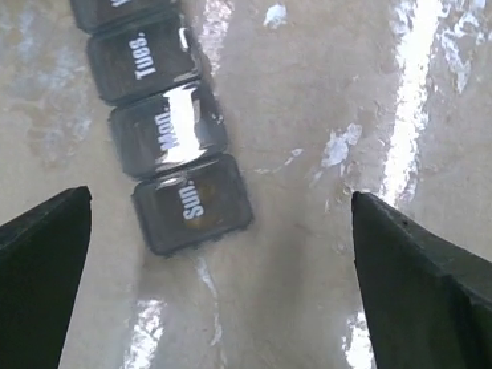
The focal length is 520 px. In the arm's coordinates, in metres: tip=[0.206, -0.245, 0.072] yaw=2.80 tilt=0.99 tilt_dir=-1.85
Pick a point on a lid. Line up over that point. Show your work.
Lid: at (196, 203)
Going straight down, the gripper lands at: (233, 204)
Gap right in the picture ~ -0.013 m
Gap up in the picture ~ 0.001 m
Picture right, in the arm's axes = (cos(yaw), sin(yaw)) = (cos(2.80), sin(2.80)) = (-0.942, 0.335)
Picture up, in the arm's axes = (-sin(yaw), cos(yaw)) = (-0.335, -0.942)
Move = gap right * picture right + gap up * picture up = -0.013 * (-0.942, 0.335) + 0.001 * (-0.335, -0.942) = (0.012, -0.005) m
Target = tip + move = (0.206, -0.245) + (0.012, -0.005) = (0.218, -0.250) m
Distance to move = sqrt(0.012**2 + (-0.005)**2) = 0.013 m
Lined up to begin with (within 0.02 m)? 0.013 < 0.02, so yes
